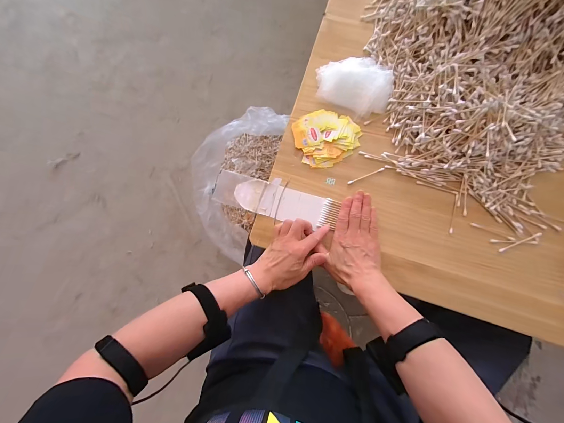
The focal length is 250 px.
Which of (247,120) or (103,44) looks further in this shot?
(103,44)

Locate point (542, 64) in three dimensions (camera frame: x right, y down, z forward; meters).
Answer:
(0.443, -0.251, 0.419)

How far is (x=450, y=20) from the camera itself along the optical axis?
1.362 ft

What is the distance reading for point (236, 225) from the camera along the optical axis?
0.881 meters

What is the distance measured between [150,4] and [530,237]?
6.025 ft

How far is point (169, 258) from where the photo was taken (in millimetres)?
1054

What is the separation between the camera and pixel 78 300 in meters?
1.111

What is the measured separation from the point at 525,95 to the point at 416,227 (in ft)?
0.915

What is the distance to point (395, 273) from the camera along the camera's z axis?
0.415m

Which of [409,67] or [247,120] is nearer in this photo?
[409,67]

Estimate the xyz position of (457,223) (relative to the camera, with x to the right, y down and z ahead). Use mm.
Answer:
(296, 20, 415)

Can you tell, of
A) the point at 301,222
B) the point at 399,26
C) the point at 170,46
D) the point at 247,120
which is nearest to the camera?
the point at 301,222

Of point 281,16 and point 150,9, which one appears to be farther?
point 150,9

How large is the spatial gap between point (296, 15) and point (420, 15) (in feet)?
2.637

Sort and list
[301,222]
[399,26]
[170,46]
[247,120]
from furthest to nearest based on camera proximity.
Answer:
[170,46] → [247,120] → [399,26] → [301,222]

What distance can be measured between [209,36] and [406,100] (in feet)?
3.677

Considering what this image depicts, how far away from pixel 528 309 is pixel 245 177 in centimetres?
52.1

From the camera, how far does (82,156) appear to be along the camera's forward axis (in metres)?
1.250

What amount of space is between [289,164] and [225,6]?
115.8 cm

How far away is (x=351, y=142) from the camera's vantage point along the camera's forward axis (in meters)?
0.457

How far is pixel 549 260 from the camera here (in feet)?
1.263

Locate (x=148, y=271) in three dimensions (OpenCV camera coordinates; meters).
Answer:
(-0.577, 0.259, 1.066)

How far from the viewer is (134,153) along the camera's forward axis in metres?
1.177
